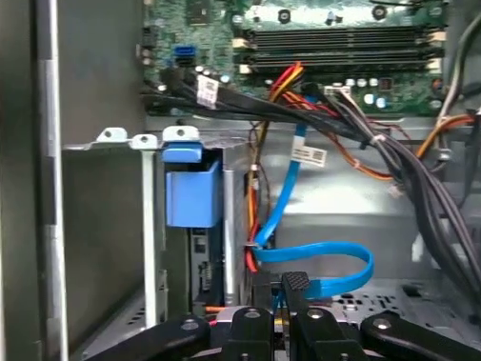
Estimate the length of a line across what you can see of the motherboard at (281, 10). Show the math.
True size ≈ 24.2 cm
Edge pixels: (145, 7), (445, 15)
Size in the image = √((445 − 145)² + (15 − 7)²) = 300 px
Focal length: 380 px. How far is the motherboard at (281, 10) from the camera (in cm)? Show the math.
Distance = focal length × true size / size in the image = 380 × 24.2 / 300 = 30.7 cm
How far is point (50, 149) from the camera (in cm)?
17.3
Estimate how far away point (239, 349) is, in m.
0.092
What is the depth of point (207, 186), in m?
0.176
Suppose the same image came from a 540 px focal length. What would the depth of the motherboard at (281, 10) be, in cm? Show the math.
Distance = focal length × true size / size in the image = 540 × 24.2 / 300 = 43.6 cm
